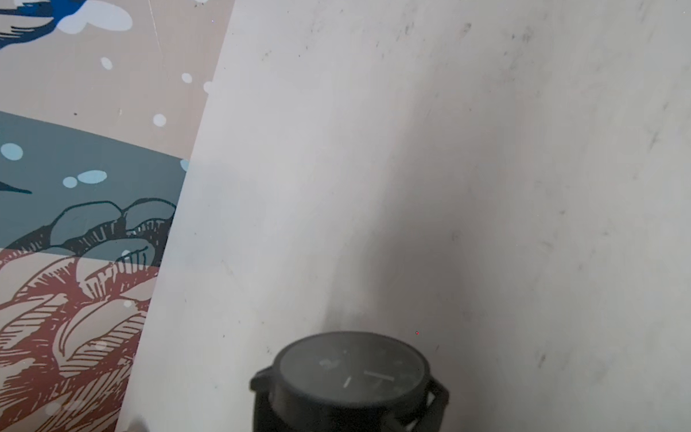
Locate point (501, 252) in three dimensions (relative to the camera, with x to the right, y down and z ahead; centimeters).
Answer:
(4.3, 0.9, 9.9)

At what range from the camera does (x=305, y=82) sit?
0.655 feet

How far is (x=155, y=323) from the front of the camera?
314 millimetres

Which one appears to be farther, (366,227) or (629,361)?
(366,227)

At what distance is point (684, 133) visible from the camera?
0.070 meters

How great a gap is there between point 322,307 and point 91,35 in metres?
0.250

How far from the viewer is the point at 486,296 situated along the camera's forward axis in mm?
100

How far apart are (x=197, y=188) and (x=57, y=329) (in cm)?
16.2

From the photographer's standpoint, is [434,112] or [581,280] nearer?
[581,280]

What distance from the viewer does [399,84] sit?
5.67 inches

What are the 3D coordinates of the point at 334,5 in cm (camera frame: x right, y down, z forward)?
(-0.3, -9.1, 19.0)

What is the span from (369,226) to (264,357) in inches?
3.35

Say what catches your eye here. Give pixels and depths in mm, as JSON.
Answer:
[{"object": "black round-dial wristwatch", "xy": [349, 382], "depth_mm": 90}]

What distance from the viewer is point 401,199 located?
0.437 feet

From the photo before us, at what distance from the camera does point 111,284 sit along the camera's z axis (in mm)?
347

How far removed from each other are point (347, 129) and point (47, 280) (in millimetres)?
280

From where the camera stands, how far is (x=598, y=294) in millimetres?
78

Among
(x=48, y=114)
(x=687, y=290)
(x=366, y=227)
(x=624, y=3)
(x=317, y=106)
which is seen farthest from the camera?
(x=48, y=114)
